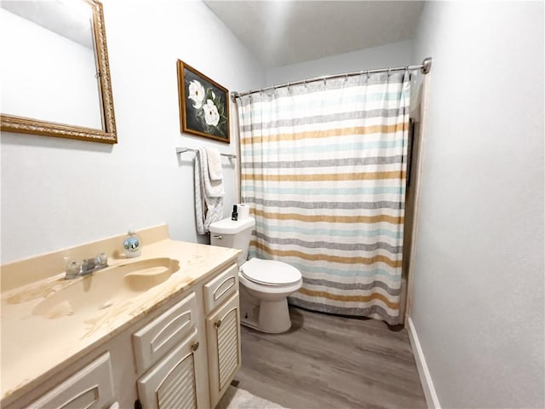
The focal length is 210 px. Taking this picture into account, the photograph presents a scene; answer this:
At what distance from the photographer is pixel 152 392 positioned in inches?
25.4

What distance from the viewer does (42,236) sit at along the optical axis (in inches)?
30.9

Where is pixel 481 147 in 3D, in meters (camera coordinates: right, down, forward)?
(0.73, -0.20, 0.74)

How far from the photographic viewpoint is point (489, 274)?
656 millimetres

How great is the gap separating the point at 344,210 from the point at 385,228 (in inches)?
12.7

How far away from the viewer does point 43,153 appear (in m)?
0.78

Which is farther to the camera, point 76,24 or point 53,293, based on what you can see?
point 76,24

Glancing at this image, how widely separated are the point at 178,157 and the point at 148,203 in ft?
1.17

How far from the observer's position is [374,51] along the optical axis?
2.03 metres

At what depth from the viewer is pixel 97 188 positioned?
946mm

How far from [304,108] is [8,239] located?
5.74 ft

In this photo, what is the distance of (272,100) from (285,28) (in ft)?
1.87

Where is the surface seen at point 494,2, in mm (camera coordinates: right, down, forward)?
(715, -652, 683)

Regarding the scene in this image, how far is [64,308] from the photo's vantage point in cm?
74

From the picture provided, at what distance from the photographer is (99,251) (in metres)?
0.95

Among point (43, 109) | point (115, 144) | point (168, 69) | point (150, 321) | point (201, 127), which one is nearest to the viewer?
point (150, 321)

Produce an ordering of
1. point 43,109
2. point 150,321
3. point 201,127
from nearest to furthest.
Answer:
point 150,321
point 43,109
point 201,127

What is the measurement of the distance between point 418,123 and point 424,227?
0.79 meters

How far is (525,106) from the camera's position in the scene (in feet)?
1.77

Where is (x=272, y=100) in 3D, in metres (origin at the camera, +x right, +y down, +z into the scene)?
(0.00, -0.88, 1.79)

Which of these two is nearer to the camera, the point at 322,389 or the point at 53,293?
the point at 53,293

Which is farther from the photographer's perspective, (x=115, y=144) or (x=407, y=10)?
(x=407, y=10)

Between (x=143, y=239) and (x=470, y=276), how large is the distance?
4.81 feet
